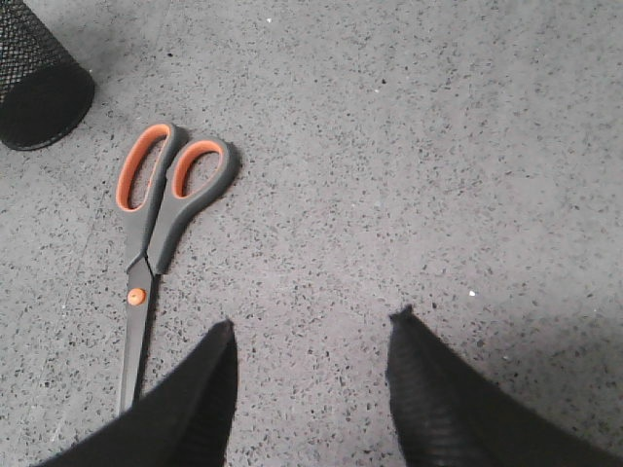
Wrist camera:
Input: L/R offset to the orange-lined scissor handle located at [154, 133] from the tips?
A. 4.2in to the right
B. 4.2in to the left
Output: B
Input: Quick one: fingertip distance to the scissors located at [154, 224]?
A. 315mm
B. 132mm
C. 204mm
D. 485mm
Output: C
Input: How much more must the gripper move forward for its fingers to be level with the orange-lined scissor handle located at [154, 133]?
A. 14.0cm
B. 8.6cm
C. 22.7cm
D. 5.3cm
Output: C
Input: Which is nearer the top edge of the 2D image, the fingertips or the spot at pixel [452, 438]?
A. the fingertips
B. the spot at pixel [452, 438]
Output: A
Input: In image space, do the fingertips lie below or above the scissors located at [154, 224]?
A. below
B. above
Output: A
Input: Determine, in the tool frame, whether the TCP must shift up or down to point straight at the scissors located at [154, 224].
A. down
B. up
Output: A
